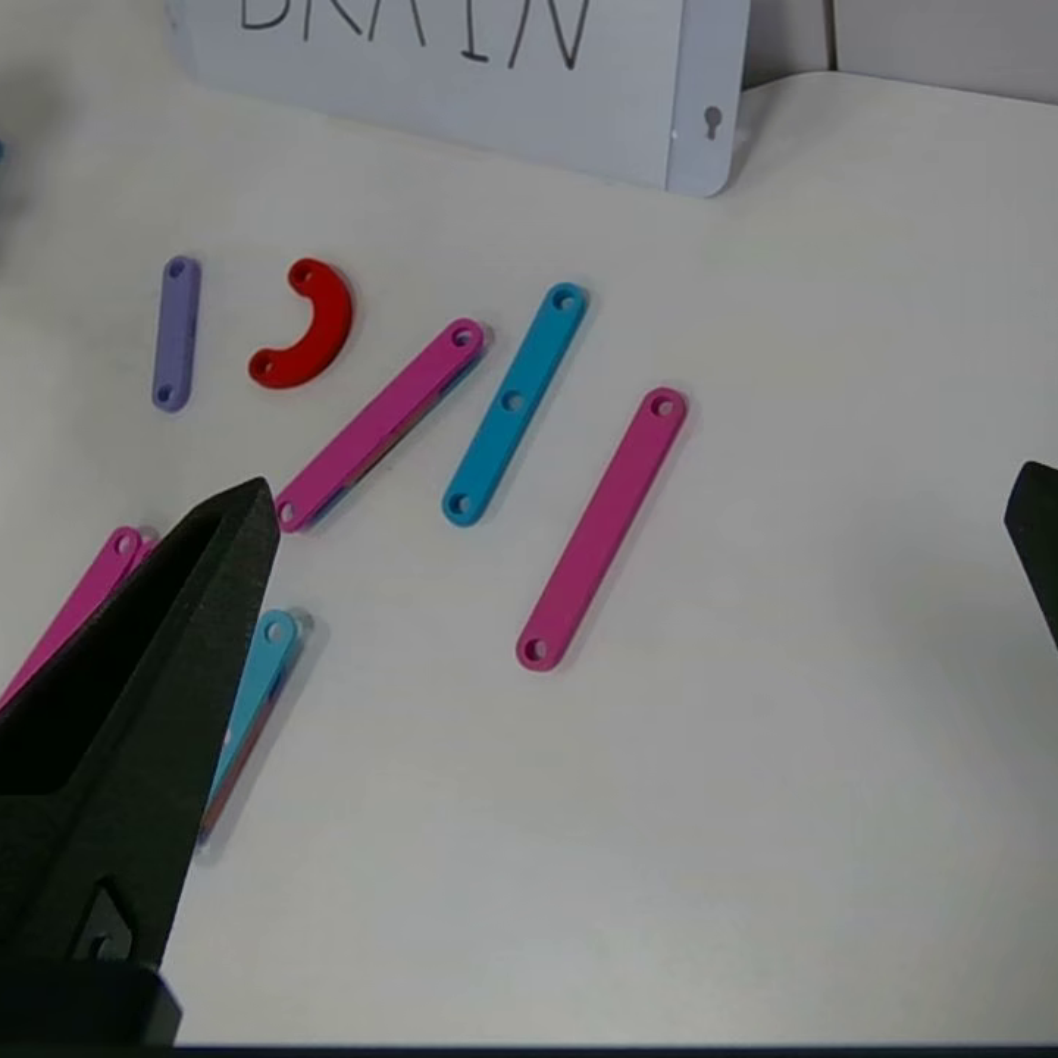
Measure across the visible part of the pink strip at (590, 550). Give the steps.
Actual size ≈ 13.1 cm
Edge pixels: (530, 669), (673, 389)
Size in the image = √((673 - 530)² + (669 - 389)²) = 314 px
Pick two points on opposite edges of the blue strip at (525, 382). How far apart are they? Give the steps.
Actual size ≈ 11.9 cm
Edge pixels: (454, 523), (575, 285)
Size in the image = √((575 - 454)² + (523 - 285)²) = 267 px
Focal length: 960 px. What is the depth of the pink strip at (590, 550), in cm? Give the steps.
Distance = focal length × actual size / size in the image = 960 × 13.1 / 314 = 40.1 cm
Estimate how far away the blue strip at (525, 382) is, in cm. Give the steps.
Distance = focal length × actual size / size in the image = 960 × 11.9 / 267 = 42.8 cm
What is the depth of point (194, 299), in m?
0.504
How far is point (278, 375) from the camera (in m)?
0.468
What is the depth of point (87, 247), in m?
0.544
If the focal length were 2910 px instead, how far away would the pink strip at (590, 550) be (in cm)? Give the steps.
Distance = focal length × actual size / size in the image = 2910 × 13.1 / 314 = 121.4 cm
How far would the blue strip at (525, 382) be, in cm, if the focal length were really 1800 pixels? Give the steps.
Distance = focal length × actual size / size in the image = 1800 × 11.9 / 267 = 80.2 cm
